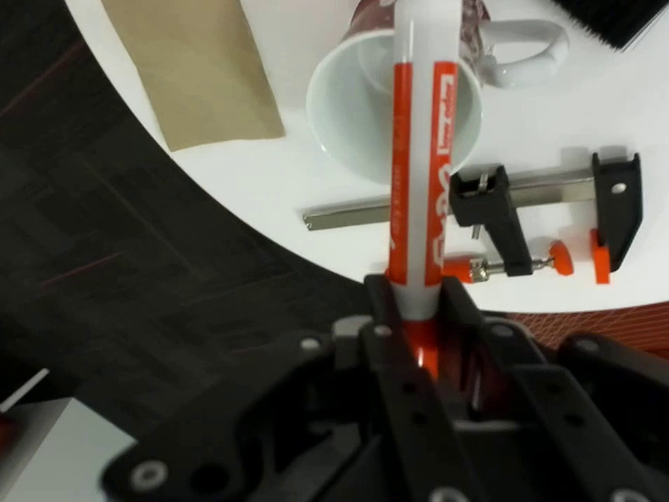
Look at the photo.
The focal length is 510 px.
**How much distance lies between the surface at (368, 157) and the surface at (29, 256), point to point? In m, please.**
The real-world distance between the surface at (368, 157) and the surface at (29, 256) is approximately 2.35 m.

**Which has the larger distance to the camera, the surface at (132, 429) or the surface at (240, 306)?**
From the camera's viewpoint, the farther of the surface at (132, 429) and the surface at (240, 306) is the surface at (132, 429).

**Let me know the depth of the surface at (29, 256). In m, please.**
In camera coordinates, the surface at (29, 256) has a depth of 2.22 m.

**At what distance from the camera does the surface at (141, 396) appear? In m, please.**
The picture puts the surface at (141, 396) at a depth of 3.12 m.

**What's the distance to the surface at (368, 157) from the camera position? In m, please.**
The camera's distance to the surface at (368, 157) comes out to 0.30 m.

